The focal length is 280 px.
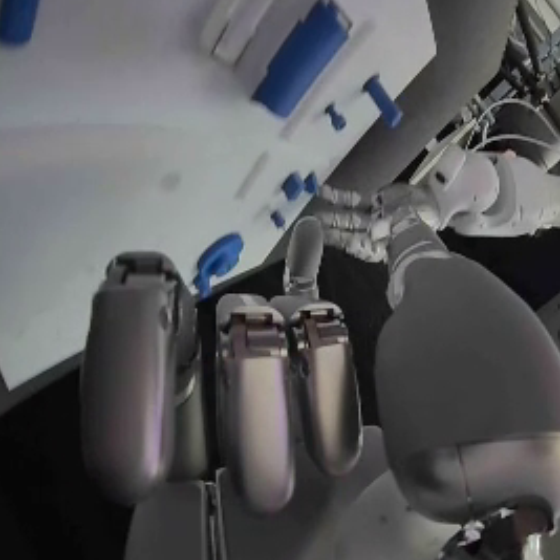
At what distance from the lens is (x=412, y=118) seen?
414mm

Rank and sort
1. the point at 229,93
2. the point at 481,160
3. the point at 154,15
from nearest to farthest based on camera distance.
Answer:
the point at 154,15
the point at 229,93
the point at 481,160

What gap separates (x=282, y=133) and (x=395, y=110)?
103mm

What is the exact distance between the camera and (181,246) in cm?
26.3

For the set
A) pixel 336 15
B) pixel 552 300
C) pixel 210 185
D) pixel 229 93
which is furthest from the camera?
pixel 552 300

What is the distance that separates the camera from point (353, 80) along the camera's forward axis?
0.716 feet

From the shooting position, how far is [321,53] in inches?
5.19

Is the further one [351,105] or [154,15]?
[351,105]

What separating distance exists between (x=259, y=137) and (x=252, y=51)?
85mm

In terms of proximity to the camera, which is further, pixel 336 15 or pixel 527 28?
pixel 527 28

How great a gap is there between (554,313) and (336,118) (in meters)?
2.80

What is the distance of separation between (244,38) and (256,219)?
0.22m

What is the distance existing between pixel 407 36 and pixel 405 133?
0.28 metres

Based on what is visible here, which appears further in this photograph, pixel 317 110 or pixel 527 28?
pixel 527 28

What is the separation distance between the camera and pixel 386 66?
0.23 m

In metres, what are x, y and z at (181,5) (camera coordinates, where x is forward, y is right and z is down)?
(0.100, -0.050, -0.093)

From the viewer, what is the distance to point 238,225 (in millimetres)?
322

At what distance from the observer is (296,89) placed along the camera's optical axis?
148 mm

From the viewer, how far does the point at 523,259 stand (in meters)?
1.96

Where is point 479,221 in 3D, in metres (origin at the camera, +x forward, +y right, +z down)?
(0.374, 0.320, -0.078)

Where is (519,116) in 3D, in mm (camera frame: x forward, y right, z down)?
(1005, 1208, -709)

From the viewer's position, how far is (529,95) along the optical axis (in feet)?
1.67

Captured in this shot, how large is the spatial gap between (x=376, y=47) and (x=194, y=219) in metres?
0.20
